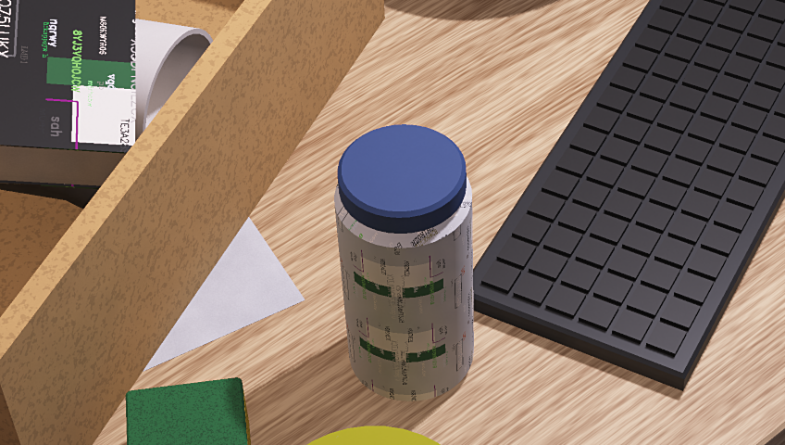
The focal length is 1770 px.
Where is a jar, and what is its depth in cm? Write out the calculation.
Position in the image: (406, 260)
Opposite edges: (340, 264), (472, 261)
Size in the image = √((472 − 340)² + (264 − 261)²) = 132 px
Physical size ≈ 6.4 cm
Distance = focal length × physical size ÷ size in the image = 1770 × 6.4 ÷ 132 = 85.8 cm
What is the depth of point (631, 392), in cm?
91.6
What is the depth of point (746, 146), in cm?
100.7
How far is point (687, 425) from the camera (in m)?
0.90
